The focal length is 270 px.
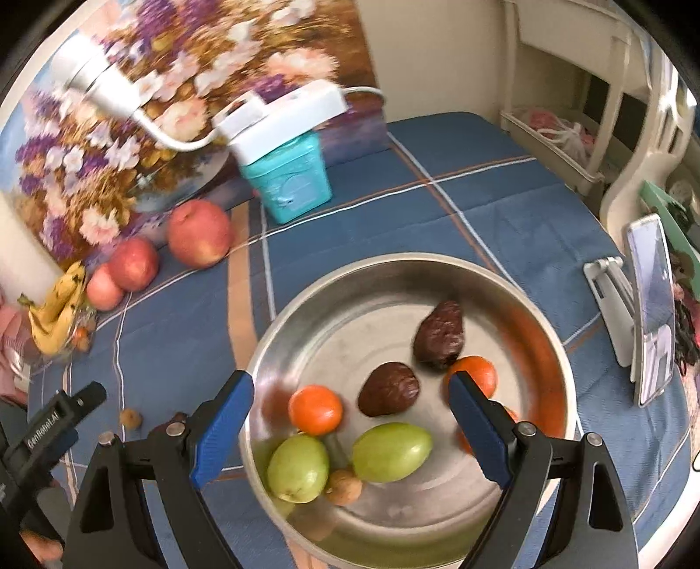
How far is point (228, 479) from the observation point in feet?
0.562

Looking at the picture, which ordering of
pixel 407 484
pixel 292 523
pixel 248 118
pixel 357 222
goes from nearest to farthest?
pixel 292 523
pixel 407 484
pixel 248 118
pixel 357 222

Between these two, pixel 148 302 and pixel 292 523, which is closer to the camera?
pixel 292 523

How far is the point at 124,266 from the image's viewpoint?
256 millimetres

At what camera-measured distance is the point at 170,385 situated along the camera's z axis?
8.56 inches

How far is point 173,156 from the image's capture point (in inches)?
9.67

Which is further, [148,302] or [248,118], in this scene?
[148,302]

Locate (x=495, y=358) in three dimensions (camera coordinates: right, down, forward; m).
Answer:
(0.111, 0.044, 0.179)

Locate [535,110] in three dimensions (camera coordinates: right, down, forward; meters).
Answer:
(0.335, -0.341, 0.301)

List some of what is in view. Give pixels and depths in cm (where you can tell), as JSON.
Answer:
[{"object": "white stand", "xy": [652, 306]}, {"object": "round steel bowl", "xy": [503, 321], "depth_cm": 17.9}]

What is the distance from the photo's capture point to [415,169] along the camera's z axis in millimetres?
294

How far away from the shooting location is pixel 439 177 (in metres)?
0.281

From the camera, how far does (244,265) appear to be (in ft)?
0.870

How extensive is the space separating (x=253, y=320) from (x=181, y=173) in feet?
0.739

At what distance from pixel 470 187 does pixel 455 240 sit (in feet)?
0.287

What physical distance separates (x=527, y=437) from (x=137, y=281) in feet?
1.318

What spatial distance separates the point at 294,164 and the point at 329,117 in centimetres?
5.9

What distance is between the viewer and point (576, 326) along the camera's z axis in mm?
173
